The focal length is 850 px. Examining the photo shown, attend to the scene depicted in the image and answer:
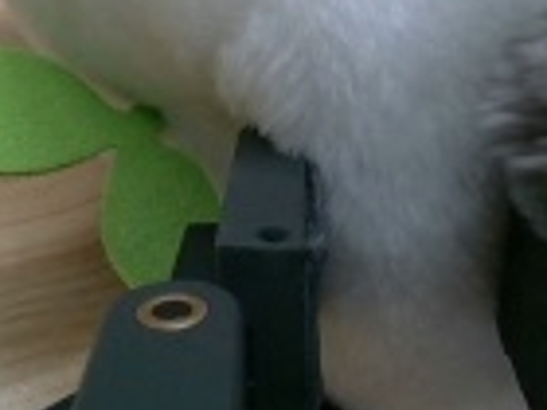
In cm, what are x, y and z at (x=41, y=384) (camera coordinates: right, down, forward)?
(-3.9, 3.1, 14.8)

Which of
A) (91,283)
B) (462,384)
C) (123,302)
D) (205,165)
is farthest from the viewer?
(91,283)

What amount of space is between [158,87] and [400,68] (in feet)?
0.143

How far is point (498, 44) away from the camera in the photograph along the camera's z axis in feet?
0.276

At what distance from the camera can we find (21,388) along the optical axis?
147 mm

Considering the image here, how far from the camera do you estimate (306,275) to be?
81 millimetres

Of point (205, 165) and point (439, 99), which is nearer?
point (439, 99)

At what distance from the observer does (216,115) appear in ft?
0.373

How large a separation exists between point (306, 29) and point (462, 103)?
19mm

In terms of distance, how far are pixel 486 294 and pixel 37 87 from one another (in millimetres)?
75

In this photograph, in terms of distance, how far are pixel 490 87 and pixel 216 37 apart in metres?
0.034

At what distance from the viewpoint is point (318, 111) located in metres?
0.092

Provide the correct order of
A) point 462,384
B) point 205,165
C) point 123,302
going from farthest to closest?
point 205,165 > point 462,384 > point 123,302

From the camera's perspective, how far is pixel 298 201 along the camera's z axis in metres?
0.087

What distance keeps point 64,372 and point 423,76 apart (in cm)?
9.2

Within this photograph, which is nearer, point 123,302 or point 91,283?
point 123,302

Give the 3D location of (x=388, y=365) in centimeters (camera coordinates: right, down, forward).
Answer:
(1.4, 1.9, 10.0)

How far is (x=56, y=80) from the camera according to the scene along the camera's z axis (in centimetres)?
13.2

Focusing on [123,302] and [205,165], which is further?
[205,165]

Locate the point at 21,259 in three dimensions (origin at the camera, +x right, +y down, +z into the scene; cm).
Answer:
(-4.5, 1.0, 15.6)

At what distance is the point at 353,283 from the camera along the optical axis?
0.315 ft

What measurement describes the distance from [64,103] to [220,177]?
0.088 feet

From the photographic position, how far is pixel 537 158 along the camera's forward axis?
0.077 meters
